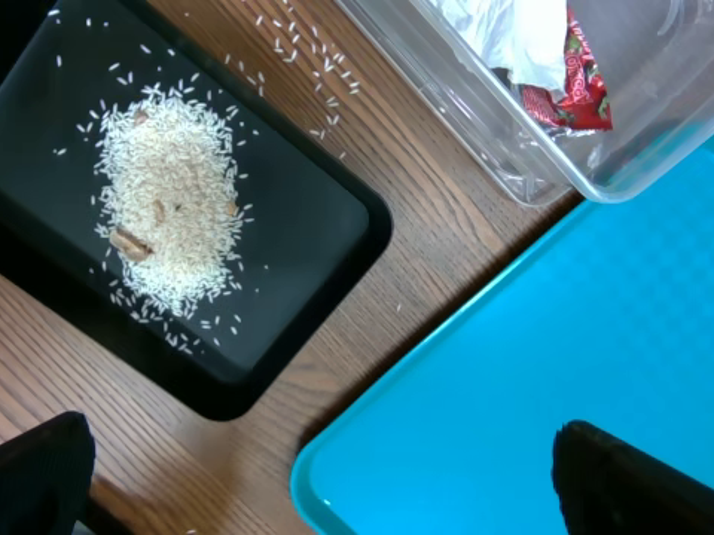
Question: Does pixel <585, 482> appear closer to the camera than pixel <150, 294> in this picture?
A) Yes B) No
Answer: A)

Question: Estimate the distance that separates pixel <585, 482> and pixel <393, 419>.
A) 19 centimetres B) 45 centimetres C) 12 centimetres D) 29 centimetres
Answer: D)

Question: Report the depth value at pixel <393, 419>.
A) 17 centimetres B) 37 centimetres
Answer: B)

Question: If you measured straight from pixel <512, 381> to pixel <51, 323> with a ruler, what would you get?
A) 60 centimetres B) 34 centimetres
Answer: B)

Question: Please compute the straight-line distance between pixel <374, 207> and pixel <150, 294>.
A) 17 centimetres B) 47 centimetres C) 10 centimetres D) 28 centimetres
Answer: A)

